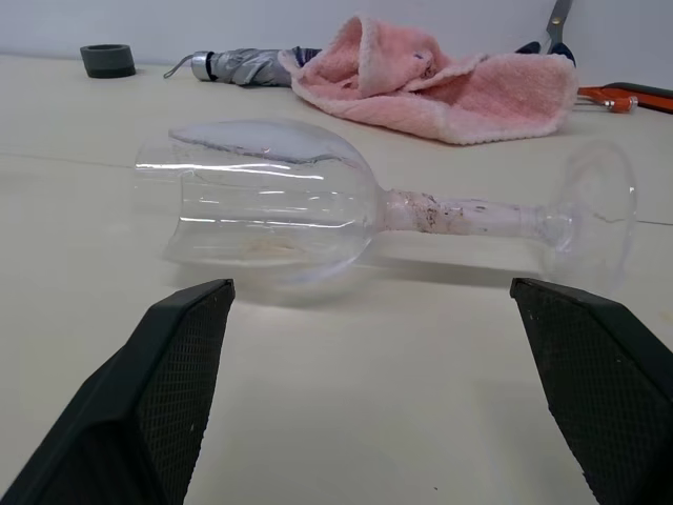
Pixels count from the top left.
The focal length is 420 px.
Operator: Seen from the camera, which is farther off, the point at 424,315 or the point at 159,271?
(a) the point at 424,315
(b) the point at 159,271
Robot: (b) the point at 159,271
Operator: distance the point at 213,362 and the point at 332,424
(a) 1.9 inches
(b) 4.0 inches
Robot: (a) 1.9 inches
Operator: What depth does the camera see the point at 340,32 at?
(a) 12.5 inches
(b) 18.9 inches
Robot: (b) 18.9 inches
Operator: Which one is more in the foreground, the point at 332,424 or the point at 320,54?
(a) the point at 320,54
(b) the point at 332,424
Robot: (b) the point at 332,424
